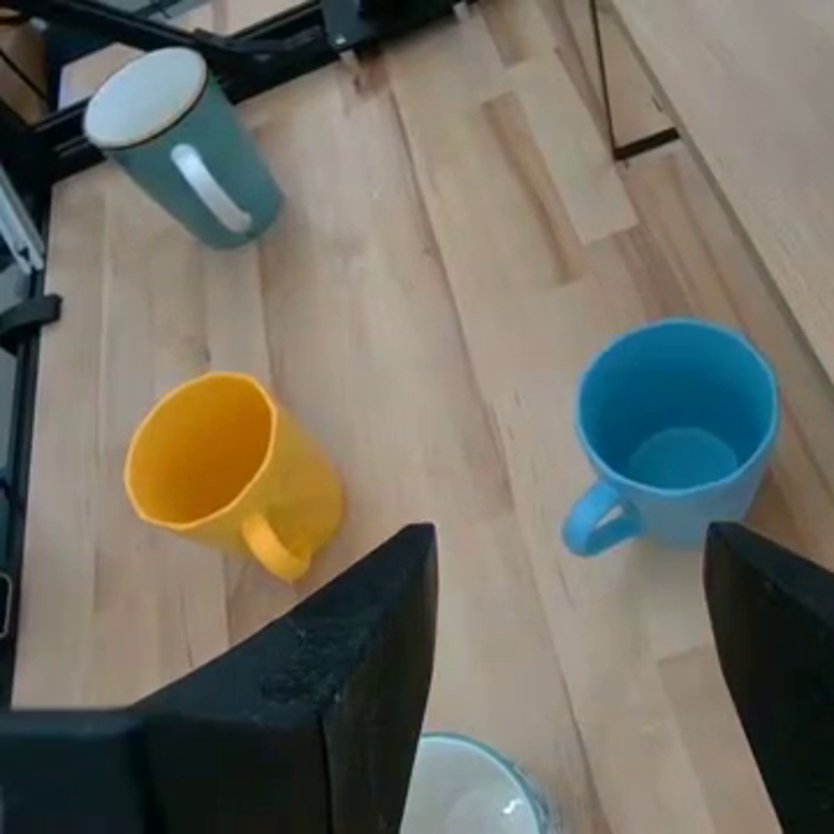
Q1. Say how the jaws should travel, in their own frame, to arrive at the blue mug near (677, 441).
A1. right 8.4 cm / down 9.9 cm / forward 29.2 cm

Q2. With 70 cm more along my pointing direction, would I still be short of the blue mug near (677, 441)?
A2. no

